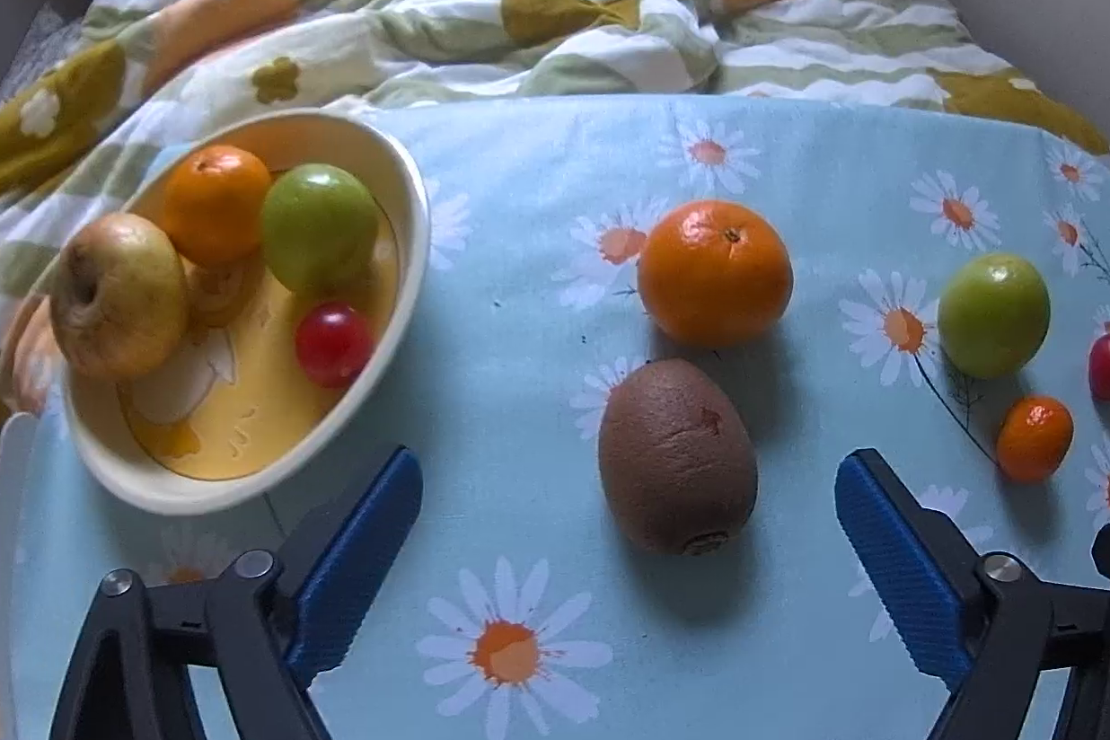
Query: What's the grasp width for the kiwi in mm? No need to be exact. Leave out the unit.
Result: 49
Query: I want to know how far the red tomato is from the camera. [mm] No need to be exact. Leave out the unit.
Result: 174
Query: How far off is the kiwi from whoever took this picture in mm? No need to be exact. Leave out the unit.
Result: 159
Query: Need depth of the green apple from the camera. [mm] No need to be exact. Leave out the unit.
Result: 179
